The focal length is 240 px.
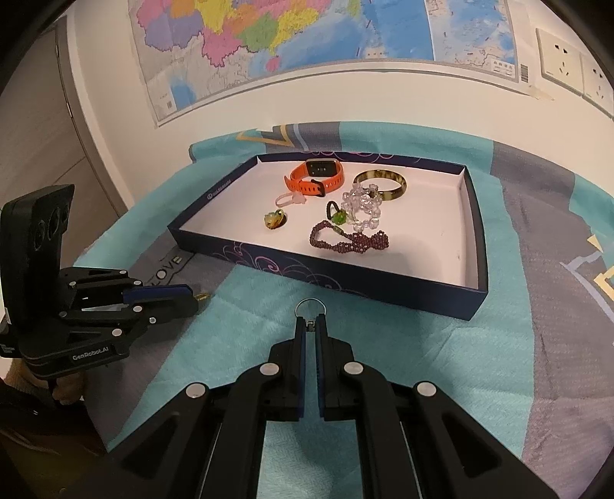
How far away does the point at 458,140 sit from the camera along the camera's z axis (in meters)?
0.260

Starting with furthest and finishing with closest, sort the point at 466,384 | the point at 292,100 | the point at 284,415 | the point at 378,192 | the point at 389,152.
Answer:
1. the point at 292,100
2. the point at 389,152
3. the point at 378,192
4. the point at 466,384
5. the point at 284,415

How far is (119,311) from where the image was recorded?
0.117 m

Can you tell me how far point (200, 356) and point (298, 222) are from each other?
6.03 inches

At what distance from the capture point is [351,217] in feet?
0.697

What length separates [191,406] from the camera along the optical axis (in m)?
0.057

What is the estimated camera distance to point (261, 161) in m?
0.335

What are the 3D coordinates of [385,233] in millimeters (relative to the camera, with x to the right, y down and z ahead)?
(68, -28, 198)

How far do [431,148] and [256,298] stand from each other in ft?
1.066

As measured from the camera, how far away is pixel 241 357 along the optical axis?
5.71 inches

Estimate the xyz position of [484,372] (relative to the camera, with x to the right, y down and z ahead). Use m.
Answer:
(0.106, 0.064, 0.101)

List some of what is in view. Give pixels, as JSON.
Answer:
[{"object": "silver ring", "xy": [311, 306]}]

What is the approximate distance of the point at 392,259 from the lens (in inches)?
6.94

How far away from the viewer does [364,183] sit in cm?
26.5

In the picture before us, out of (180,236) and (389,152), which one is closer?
(180,236)

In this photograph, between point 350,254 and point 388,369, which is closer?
point 388,369

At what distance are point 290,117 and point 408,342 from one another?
1.413 ft

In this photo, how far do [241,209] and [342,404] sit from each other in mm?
254
